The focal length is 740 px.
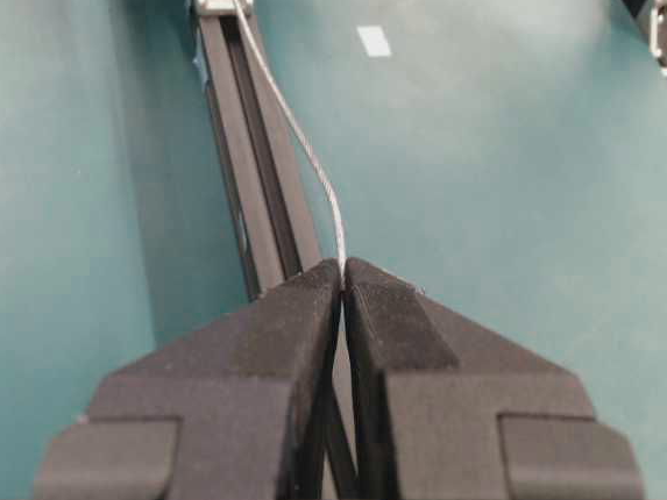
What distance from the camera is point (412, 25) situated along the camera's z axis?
1.068 feet

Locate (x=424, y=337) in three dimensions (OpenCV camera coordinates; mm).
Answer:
(10, 9, 80)

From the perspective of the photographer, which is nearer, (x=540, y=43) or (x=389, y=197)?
(x=389, y=197)

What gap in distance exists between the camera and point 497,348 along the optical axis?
0.255ft

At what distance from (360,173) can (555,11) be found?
0.148 meters

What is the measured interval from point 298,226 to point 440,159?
0.091 m

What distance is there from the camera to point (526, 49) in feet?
1.082

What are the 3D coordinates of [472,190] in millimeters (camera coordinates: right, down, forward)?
(52, -22, 278)

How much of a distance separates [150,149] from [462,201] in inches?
4.50

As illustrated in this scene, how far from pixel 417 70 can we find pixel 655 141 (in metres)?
0.104

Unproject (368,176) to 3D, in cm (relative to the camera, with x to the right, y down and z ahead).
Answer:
(1.3, -2.7, 27.3)

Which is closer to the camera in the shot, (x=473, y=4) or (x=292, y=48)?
(x=292, y=48)

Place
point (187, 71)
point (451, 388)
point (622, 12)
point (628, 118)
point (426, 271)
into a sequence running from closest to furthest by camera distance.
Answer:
point (451, 388) < point (426, 271) < point (187, 71) < point (628, 118) < point (622, 12)

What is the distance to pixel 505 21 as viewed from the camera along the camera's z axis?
338 millimetres

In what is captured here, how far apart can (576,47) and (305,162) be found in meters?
0.149

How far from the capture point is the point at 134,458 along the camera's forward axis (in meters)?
0.057

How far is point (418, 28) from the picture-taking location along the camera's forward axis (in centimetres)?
32.5

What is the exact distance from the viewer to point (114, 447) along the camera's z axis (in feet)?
0.192

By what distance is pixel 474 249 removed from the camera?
0.262 meters

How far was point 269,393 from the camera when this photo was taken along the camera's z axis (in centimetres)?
6.4

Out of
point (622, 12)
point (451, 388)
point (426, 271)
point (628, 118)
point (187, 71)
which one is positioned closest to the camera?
point (451, 388)

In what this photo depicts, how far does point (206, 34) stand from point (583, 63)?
0.176m

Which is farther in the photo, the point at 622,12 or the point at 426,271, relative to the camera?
the point at 622,12
